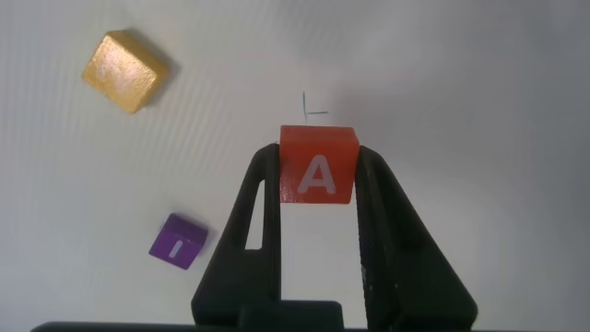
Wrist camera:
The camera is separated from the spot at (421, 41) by 0.157 m.
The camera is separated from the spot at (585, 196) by 0.204 m.
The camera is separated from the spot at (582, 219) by 0.214 m.
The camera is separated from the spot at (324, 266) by 0.233 m.
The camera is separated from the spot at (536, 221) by 0.214 m.
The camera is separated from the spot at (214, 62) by 0.161 m.
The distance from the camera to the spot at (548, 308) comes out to 0.259 m.
